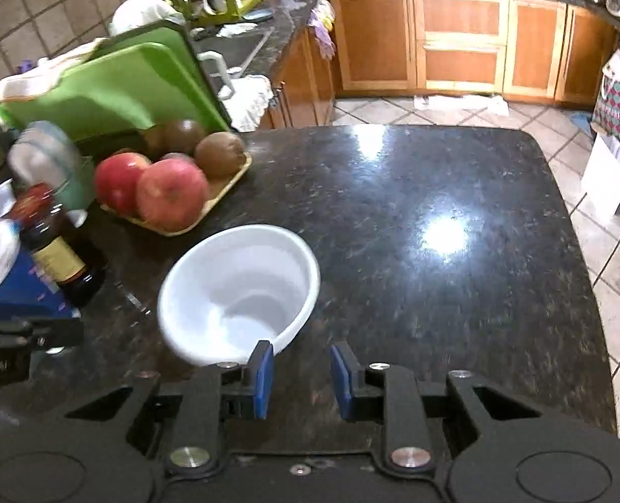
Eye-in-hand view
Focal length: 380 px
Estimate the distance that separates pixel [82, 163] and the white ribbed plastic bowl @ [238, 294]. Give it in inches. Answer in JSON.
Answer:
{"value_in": 13.8}
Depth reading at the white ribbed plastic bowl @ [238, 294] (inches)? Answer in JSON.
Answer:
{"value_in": 13.8}
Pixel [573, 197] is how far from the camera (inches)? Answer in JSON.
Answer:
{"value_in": 63.8}
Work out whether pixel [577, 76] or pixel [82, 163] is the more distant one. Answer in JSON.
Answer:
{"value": "pixel [577, 76]"}
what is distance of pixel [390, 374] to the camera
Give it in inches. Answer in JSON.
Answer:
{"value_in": 3.5}
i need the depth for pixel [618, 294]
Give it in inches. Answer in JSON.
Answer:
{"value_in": 48.9}
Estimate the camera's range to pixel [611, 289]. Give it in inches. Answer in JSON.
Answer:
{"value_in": 49.9}
